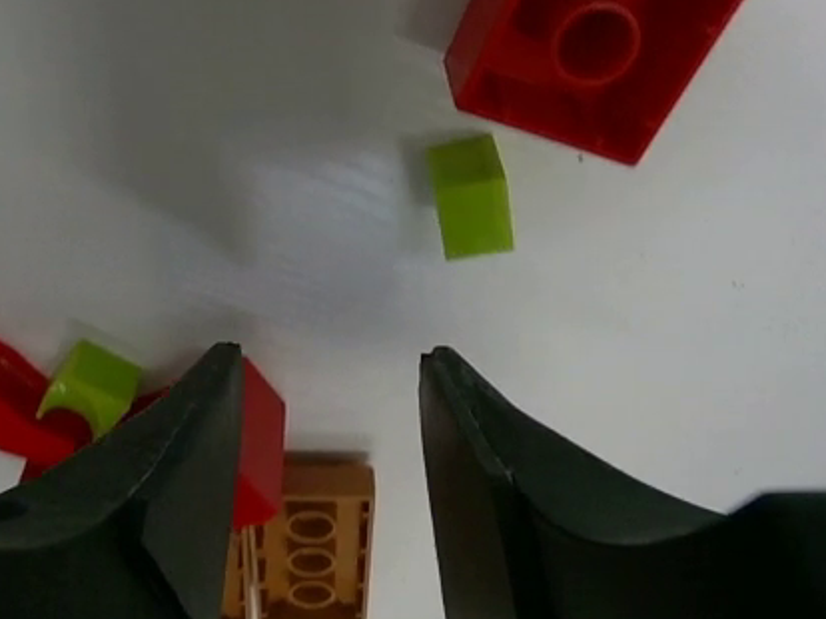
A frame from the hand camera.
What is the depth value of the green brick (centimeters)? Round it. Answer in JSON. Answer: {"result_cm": 14}
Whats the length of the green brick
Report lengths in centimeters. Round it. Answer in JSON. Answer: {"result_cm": 2}
